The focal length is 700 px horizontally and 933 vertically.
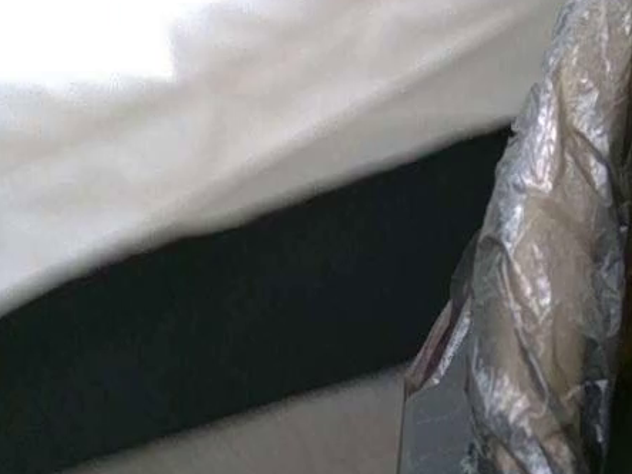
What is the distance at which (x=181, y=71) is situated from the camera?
11.65 inches

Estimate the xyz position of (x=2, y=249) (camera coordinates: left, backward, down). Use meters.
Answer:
(0.142, -0.354, 0.006)

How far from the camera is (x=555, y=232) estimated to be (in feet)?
0.316

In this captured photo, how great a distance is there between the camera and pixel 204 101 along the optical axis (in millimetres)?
308

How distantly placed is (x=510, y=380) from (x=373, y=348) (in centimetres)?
37.4

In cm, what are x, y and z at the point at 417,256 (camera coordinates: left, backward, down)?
(-6.2, -42.1, 0.9)

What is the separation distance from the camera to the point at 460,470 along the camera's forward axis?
10.7 centimetres

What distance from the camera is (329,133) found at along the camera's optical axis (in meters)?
0.332

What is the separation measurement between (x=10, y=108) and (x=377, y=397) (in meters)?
0.281

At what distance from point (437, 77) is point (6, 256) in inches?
8.28

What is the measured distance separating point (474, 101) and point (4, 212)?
0.713 ft

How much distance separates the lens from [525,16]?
11.62 inches

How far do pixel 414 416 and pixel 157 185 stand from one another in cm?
23.6

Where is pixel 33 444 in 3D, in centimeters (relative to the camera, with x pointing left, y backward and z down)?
(18.9, -50.9, 10.8)

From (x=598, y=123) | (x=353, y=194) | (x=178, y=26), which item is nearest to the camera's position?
(x=598, y=123)

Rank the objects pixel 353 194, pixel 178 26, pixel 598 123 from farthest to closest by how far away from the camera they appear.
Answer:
pixel 353 194, pixel 178 26, pixel 598 123

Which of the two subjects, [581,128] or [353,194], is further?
[353,194]

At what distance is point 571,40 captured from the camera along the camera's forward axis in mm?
106

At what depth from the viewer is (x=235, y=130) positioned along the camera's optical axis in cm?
31.9

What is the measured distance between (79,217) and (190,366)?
0.482 feet

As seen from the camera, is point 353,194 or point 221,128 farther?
point 353,194

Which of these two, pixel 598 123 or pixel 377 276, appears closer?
pixel 598 123

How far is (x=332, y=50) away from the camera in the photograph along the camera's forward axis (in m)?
0.295
